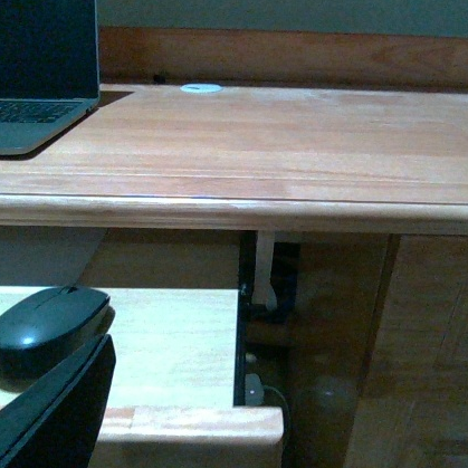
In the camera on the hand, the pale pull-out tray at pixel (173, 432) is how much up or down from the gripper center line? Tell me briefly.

Shift 10.3 centimetres down to line up.

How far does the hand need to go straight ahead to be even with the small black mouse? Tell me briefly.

I'd say 14.0 centimetres.

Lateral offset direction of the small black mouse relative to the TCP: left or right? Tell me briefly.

Left!

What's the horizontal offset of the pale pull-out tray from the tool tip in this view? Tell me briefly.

It comes to 4.2 centimetres to the left.

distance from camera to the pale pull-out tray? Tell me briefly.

Somewhere near 20.1 centimetres.

